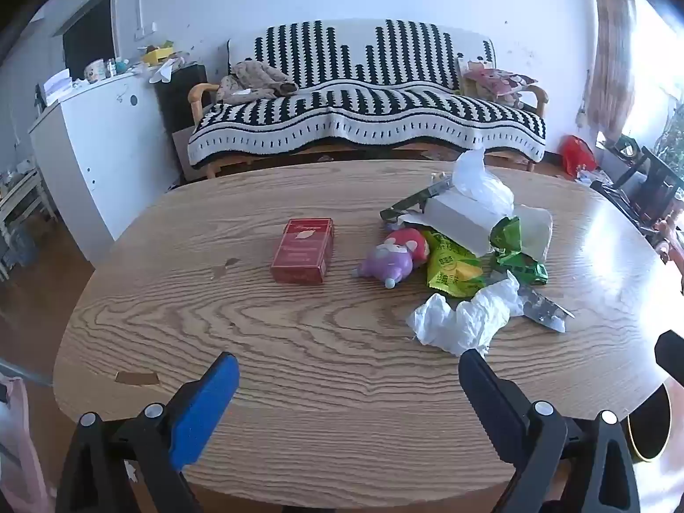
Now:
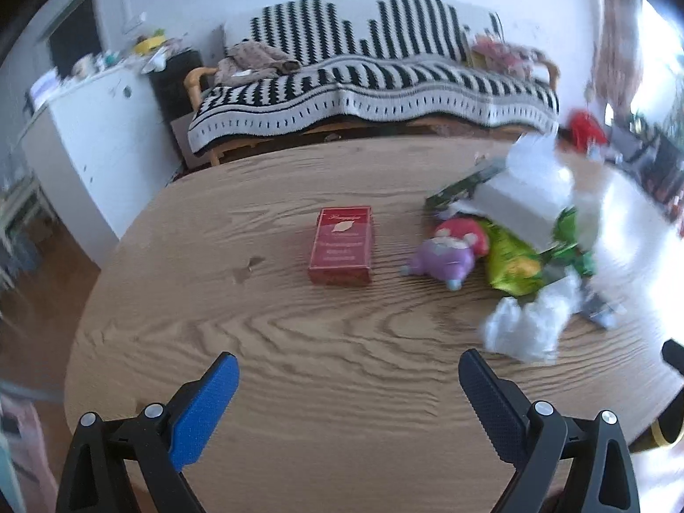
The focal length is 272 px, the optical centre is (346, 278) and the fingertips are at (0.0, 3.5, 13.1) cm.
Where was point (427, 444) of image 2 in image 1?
[359, 421]
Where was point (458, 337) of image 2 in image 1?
[396, 331]
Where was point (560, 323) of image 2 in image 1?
[496, 321]
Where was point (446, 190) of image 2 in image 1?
[397, 204]
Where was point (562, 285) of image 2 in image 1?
[500, 287]
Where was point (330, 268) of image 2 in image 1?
[288, 267]
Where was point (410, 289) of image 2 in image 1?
[358, 289]
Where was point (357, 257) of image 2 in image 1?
[312, 259]
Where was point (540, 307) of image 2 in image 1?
[475, 305]
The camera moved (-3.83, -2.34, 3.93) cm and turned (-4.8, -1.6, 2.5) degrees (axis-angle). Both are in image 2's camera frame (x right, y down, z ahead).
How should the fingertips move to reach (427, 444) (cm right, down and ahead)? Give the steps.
Same point in image 1: (359, 421)
Lens distortion: too large to triangulate
Depth ≈ 16.0 cm
Right of the camera ≈ 5.7 cm
Down from the camera ≈ 11.7 cm
From the fingertips = (right, down, depth) - fingertips = (5.7, 11.7, 16.0) - (0.0, 3.5, 13.1) = (5.7, 8.2, 2.9) cm
Would the fingertips close on that exact spot? no
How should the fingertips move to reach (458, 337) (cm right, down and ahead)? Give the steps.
Same point in image 1: (396, 331)
Lens distortion: too large to triangulate
Depth ≈ 20.8 cm
Right of the camera ≈ 9.3 cm
Down from the camera ≈ 4.9 cm
From the fingertips = (right, down, depth) - fingertips = (9.3, 4.9, 20.8) - (0.0, 3.5, 13.1) = (9.3, 1.4, 7.7) cm
Would the fingertips close on that exact spot? no
